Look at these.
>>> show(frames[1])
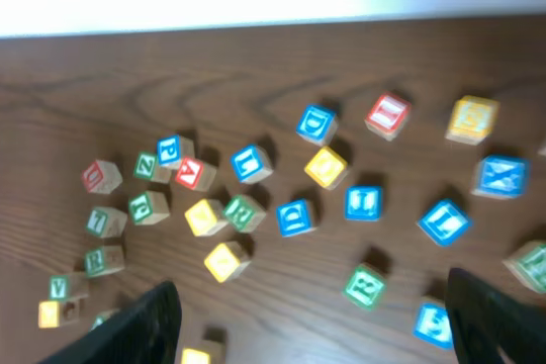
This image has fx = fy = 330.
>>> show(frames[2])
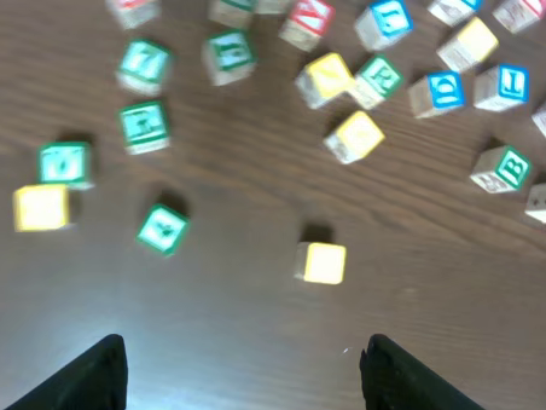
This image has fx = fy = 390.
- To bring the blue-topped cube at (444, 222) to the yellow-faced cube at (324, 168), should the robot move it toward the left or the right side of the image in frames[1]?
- left
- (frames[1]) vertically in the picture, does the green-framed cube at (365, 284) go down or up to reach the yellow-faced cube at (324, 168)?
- up
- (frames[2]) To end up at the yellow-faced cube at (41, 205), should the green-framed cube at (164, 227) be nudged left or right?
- left
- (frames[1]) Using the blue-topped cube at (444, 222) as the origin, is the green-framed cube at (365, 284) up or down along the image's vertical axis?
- down
